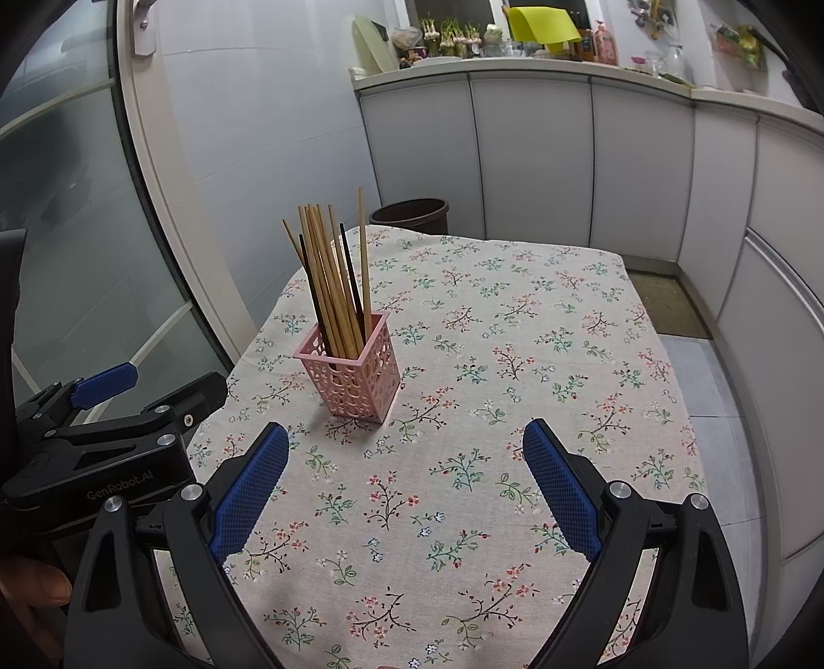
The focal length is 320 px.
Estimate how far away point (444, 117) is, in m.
0.866
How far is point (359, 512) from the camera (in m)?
0.262
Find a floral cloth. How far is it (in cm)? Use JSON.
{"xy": [405, 542], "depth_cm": 23.4}
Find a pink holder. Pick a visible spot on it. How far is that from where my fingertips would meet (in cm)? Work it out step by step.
Where the fingertips would meet: pixel (409, 428), depth ≈ 12.9 cm
Pink holder: pixel (359, 389), depth ≈ 30.7 cm
Forward = object depth - fingertip depth = 30.7 - 12.9 = 17.8 cm
Right of the fingertips ≈ -4.7 cm
Down from the fingertips ≈ 1.1 cm
Total distance = √(forward² + right² + down²) = √(17.8² + (-4.7)² + 1.1²) = 18.4 cm
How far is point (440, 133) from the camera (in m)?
0.908
